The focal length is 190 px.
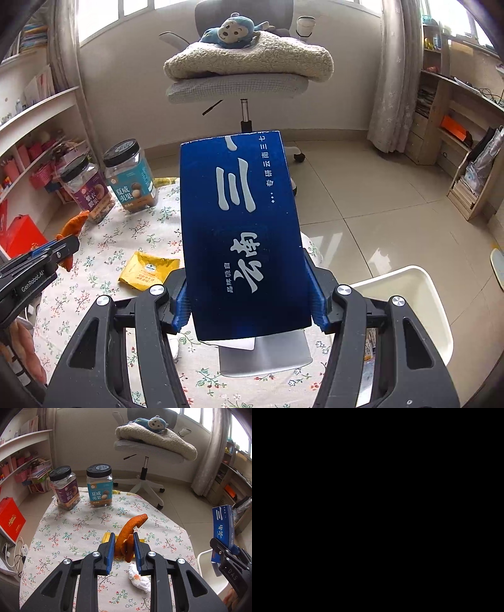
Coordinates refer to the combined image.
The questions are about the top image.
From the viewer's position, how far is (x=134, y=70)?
830 mm

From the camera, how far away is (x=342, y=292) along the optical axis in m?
0.073

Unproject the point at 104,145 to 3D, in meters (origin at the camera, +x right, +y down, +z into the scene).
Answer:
(-1.112, -0.446, 1.100)

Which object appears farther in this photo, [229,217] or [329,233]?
[329,233]

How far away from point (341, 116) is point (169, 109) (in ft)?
3.871

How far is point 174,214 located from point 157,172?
86.1 centimetres

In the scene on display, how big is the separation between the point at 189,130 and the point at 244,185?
1.263m

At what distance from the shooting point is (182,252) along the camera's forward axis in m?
0.333

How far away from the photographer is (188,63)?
46.4 cm

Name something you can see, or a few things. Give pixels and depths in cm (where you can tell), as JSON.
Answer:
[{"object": "yellow snack packet", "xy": [148, 271], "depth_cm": 29.0}, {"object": "blue carton", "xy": [243, 226], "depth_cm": 9.3}, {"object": "white bin", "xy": [423, 299]}]

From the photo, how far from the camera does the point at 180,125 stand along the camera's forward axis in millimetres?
1152

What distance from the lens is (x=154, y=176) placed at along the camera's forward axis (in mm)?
1069

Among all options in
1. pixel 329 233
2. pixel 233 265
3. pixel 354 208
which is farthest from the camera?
pixel 354 208

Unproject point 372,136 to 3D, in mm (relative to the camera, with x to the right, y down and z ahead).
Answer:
(836, -478, 1099)

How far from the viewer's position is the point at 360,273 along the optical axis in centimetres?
53.2

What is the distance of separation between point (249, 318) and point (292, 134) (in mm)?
1319

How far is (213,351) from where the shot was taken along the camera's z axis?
0.200 m

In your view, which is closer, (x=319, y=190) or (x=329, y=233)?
(x=329, y=233)
